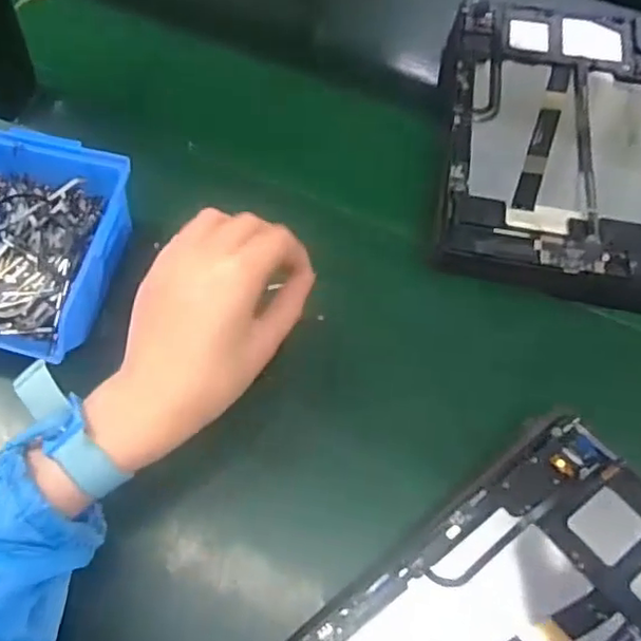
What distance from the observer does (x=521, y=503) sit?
36.1 cm

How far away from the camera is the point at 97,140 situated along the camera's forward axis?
1.496 feet

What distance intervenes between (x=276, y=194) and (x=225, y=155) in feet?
0.172

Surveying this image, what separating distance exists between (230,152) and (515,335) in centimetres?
23.2

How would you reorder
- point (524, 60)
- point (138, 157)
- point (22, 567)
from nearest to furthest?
point (22, 567)
point (138, 157)
point (524, 60)

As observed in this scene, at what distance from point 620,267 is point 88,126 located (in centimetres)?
37.3

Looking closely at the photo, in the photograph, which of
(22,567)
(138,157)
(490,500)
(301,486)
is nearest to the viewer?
(22,567)

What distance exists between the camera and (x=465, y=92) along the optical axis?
495 mm

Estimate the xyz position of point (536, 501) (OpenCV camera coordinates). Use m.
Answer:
(0.107, 0.094, 0.363)

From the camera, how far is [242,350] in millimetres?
309

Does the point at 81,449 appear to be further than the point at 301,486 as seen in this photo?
No

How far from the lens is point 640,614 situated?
34.7 cm

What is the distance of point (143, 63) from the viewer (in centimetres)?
51.3

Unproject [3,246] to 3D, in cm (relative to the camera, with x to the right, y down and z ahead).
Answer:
(-20.9, -4.9, 38.8)

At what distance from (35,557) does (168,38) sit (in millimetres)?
437

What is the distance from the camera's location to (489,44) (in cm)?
52.2

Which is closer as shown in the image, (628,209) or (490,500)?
(490,500)

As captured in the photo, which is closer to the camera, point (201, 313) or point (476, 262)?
point (201, 313)

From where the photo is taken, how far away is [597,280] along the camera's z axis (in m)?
0.432

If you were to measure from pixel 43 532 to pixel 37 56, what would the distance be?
404 mm

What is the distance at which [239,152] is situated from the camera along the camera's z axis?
468 mm

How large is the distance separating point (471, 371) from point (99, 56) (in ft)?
1.254

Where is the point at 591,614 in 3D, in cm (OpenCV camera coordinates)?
(12.8, 14.4, 34.7)
